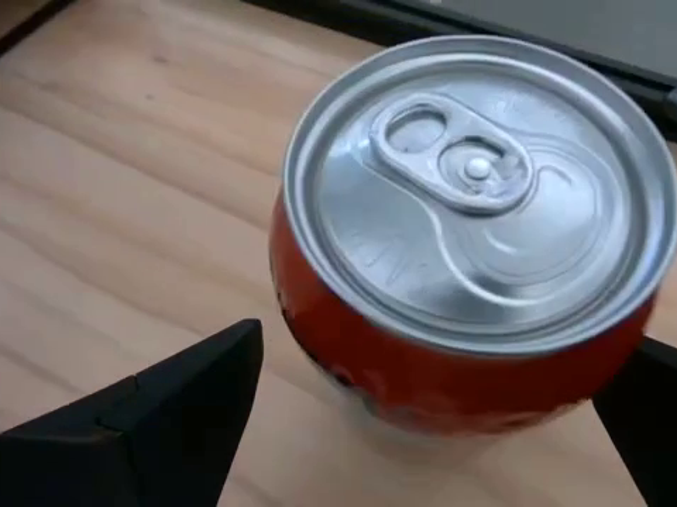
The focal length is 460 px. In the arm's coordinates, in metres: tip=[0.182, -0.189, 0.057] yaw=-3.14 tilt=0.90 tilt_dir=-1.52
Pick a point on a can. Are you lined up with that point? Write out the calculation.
Can: pixel (477, 216)
Going straight down, the gripper lands at: (425, 333)
Error right in the image ≈ 0.006 m
Error up in the image ≈ 0.000 m
Image right, in the arm's axes = (cos(yaw), sin(yaw)) = (cos(-3.14), sin(-3.14)) = (-1.000, -0.002)
Image up, in the arm's axes = (-sin(yaw), cos(yaw)) = (0.002, -1.000)
Move = error right × image right + error up × image up = 0.006 × (-1.000, -0.002) + 0.000 × (0.002, -1.000) = (-0.006, 0.000) m
New position = tip + move = (0.182, -0.189) + (-0.006, 0.000) = (0.176, -0.189) m
Distance to move = √((-0.006)² + 0.000²) = 0.006 m
Lined up (within 0.02 m)? 0.006 < 0.02, so yes
